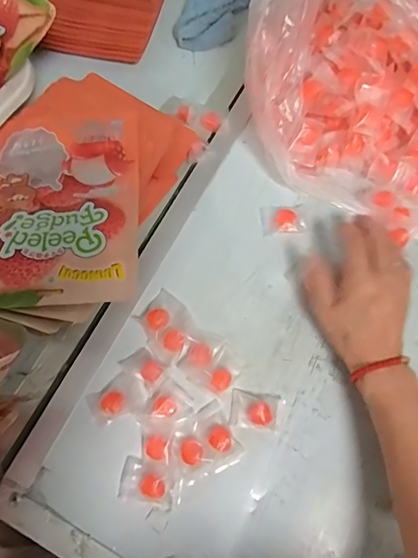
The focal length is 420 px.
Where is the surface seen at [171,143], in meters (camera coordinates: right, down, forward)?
(-0.041, -0.151, 0.463)

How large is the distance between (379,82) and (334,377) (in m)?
0.30

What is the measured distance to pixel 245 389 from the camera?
0.40 m

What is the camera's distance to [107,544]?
0.36 m

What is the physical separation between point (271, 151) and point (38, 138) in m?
0.25

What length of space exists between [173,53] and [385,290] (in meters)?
0.40

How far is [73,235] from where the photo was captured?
1.276ft

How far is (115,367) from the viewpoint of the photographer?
40.5 cm

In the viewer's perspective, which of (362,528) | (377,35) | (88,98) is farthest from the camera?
(88,98)

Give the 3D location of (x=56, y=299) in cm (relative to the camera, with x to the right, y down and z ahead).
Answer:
(-13.3, 1.8, 36.4)

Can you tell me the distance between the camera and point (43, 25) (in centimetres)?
41.7

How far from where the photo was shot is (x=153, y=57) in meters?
0.54

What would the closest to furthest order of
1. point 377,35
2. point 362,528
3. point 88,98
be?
1. point 362,528
2. point 377,35
3. point 88,98

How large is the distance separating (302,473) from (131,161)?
34.7 centimetres

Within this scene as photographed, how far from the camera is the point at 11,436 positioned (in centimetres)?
38.5

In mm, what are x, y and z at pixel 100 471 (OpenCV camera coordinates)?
(-99, 174, 377)

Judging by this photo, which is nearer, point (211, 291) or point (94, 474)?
point (94, 474)

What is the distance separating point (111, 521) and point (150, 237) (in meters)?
0.27

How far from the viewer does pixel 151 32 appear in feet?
1.74

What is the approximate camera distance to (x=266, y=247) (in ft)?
1.45

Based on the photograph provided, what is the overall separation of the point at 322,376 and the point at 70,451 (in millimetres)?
247

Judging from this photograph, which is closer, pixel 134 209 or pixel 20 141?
pixel 134 209
